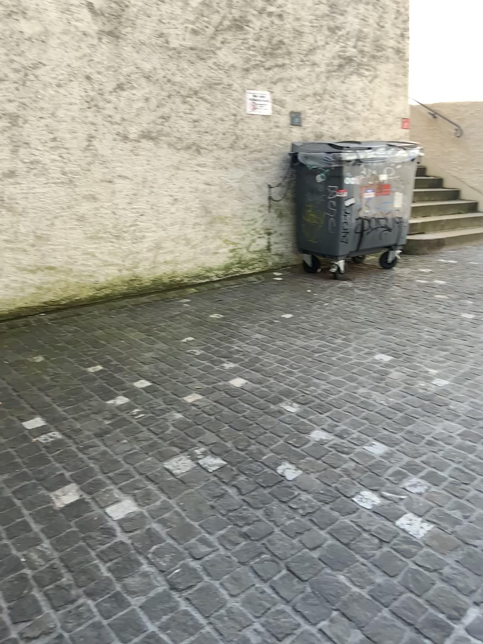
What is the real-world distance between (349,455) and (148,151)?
11.0 ft

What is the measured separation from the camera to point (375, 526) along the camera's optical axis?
6.40ft

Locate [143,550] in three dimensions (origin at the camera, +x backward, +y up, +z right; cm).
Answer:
(-184, -79, -34)

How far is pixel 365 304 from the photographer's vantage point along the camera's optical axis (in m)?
4.62

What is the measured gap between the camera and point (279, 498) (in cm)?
210

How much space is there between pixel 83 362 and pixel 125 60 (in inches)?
102

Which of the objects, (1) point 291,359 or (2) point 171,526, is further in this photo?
(1) point 291,359

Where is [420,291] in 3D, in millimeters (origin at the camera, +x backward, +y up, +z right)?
(-4988, 263, 1651)

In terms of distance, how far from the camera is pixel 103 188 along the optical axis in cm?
449

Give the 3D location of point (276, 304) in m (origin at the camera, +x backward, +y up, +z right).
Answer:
(-4.63, 0.14, 0.30)

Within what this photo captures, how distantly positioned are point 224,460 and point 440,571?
97 centimetres

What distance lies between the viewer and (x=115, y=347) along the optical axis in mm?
3666

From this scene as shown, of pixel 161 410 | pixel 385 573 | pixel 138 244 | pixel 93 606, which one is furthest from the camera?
pixel 138 244

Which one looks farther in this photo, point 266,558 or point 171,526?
point 171,526

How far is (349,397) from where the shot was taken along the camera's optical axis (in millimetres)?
2918

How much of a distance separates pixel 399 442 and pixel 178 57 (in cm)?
385

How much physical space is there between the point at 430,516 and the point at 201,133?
4.00 m

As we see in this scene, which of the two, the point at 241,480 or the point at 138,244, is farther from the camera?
the point at 138,244

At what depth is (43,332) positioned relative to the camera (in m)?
4.00

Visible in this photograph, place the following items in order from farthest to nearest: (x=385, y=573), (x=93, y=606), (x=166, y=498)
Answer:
(x=166, y=498)
(x=385, y=573)
(x=93, y=606)

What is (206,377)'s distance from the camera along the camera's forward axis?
3188 mm

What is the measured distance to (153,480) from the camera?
2227 millimetres

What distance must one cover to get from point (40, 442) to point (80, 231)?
2370mm
